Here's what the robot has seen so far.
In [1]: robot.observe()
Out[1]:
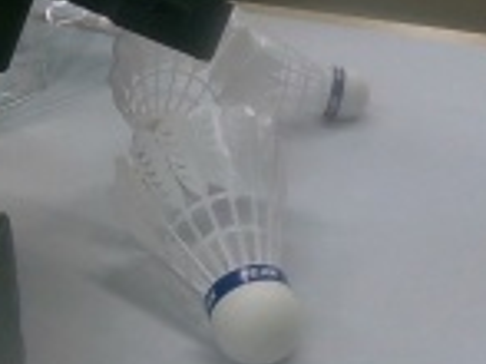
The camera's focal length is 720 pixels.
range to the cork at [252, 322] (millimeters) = 196
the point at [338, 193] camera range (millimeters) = 299
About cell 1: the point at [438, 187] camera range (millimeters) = 299
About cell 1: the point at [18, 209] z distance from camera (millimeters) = 306
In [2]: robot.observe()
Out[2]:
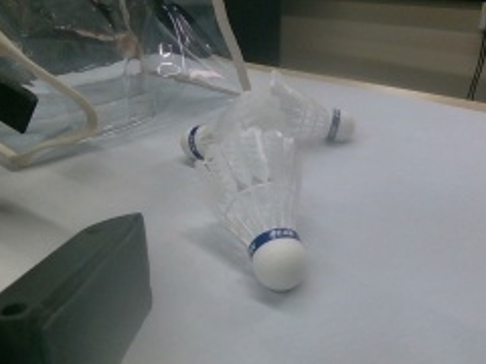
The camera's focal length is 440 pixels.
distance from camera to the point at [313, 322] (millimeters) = 186
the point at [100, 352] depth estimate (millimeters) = 70
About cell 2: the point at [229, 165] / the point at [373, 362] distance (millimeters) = 121
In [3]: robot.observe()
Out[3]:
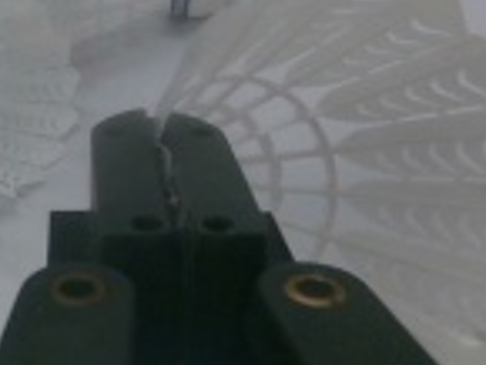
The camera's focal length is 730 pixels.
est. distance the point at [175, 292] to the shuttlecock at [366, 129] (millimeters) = 83
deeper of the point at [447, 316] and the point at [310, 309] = point at [447, 316]
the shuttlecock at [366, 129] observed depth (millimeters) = 158
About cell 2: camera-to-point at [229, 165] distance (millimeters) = 234
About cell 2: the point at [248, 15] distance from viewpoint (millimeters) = 1342
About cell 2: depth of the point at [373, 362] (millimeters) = 163
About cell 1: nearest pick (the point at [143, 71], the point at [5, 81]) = point at [143, 71]
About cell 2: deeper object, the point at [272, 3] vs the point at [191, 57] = point at [272, 3]
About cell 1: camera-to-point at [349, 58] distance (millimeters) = 460
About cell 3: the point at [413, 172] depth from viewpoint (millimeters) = 154
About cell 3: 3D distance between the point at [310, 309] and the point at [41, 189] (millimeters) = 150
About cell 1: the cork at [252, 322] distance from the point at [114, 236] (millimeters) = 100
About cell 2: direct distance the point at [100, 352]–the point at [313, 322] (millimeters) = 132
